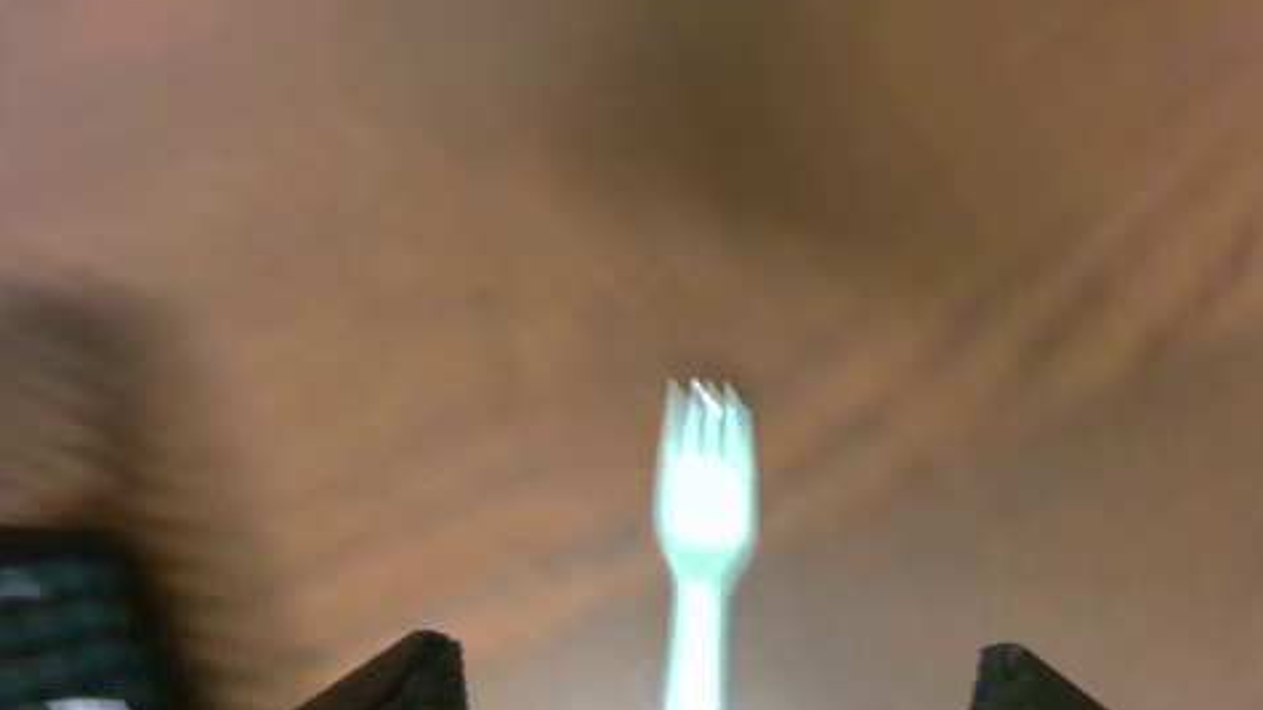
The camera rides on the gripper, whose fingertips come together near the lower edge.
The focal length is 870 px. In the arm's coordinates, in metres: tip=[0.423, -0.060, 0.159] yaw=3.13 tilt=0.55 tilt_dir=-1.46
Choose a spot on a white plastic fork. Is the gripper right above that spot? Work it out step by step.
White plastic fork: pixel (705, 474)
Spot straight below the gripper: (755, 569)
Error right in the picture: about -0.014 m
Error up in the picture: about 0.029 m
Picture right, in the arm's axes = (cos(yaw), sin(yaw)) = (cos(3.13), sin(3.13)) = (-1.000, 0.012)
Picture up, in the arm's axes = (-sin(yaw), cos(yaw)) = (-0.012, -1.000)
Move = error right * picture right + error up * picture up = -0.014 * (-1.000, 0.012) + 0.029 * (-0.012, -1.000) = (0.014, -0.029) m
Target = tip + move = (0.423, -0.060) + (0.014, -0.029) = (0.437, -0.089) m
Length of the move = sqrt(0.014^2 + (-0.029)^2) = 0.032 m
Lined up (within 0.02 m)? 0.032 >= 0.02, so no
